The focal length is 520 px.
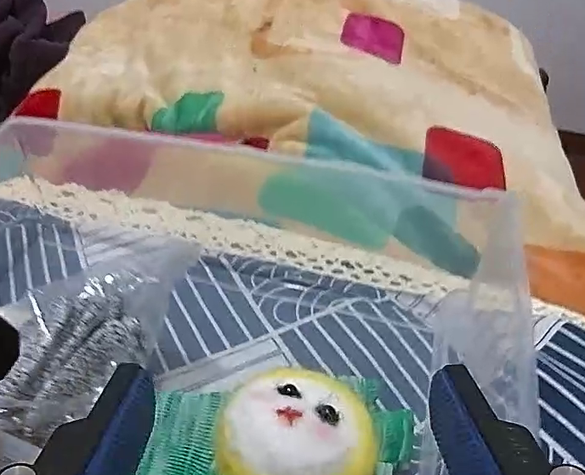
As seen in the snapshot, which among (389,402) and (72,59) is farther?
(72,59)

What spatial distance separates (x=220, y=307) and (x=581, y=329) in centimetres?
18.4

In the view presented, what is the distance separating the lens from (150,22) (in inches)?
26.81

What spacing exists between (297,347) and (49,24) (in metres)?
0.739

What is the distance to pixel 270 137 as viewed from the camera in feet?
1.654

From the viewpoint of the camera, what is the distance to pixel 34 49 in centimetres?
63.3

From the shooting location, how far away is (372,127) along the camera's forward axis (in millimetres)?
519

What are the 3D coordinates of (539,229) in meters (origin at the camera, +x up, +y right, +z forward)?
(0.008, 0.217, 0.428)

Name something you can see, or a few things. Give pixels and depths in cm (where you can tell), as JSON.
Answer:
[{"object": "clear plastic bin", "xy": [220, 161]}, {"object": "patchwork blanket", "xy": [303, 84], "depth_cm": 55.7}, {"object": "bagged grey speckled cloth", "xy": [81, 355]}]

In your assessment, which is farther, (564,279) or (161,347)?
(564,279)

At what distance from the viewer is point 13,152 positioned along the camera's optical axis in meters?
0.249

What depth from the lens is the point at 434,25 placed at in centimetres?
68.0

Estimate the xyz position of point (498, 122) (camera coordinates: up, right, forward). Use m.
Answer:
(0.134, 0.239, 0.568)

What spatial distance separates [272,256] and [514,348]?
0.155m

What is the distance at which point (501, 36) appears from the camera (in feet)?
2.271

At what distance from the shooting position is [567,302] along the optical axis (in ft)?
1.218

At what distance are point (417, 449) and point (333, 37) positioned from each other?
56.3cm

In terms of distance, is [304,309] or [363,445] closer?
[363,445]
